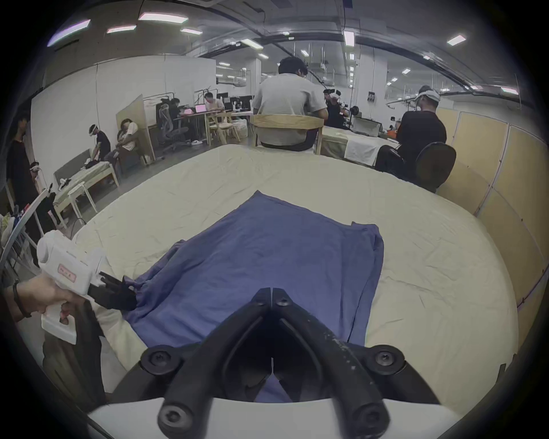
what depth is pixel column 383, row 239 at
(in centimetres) 37.6 centimetres
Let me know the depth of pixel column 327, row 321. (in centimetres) 22.8 centimetres
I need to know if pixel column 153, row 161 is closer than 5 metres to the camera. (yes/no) Yes
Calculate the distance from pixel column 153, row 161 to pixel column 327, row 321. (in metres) 3.494 metres
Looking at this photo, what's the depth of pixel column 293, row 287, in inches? 11.1 inches
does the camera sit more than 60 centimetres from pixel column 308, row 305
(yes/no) No
